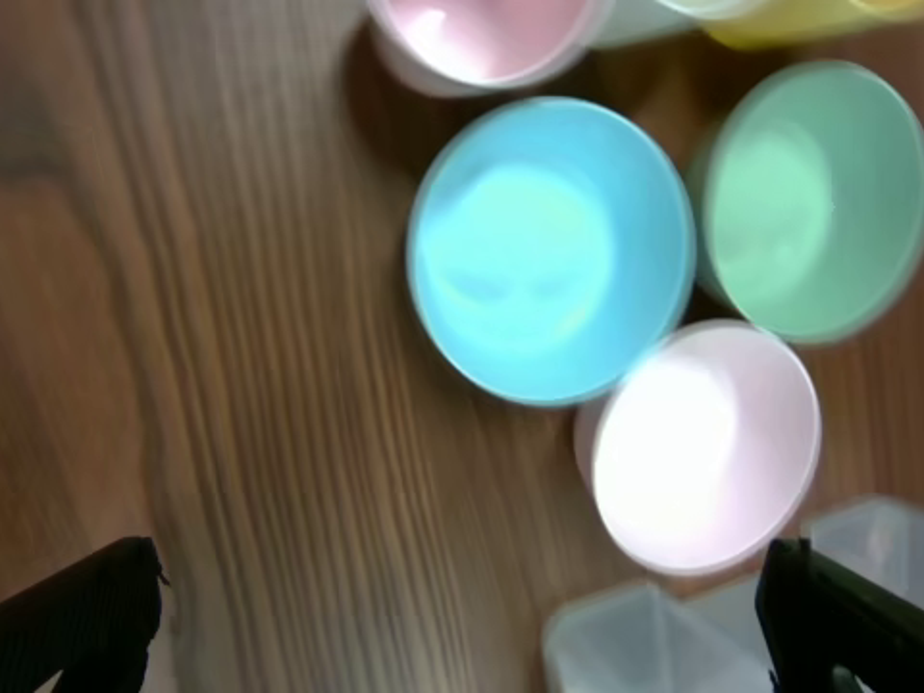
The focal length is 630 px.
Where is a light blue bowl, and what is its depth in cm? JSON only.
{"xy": [549, 247], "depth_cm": 29.3}
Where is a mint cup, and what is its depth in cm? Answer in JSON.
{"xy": [811, 176], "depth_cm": 32.3}
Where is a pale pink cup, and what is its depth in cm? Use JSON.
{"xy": [459, 47], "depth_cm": 26.5}
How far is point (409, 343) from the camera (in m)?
0.286
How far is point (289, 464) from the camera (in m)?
0.282
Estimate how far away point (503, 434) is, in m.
0.306
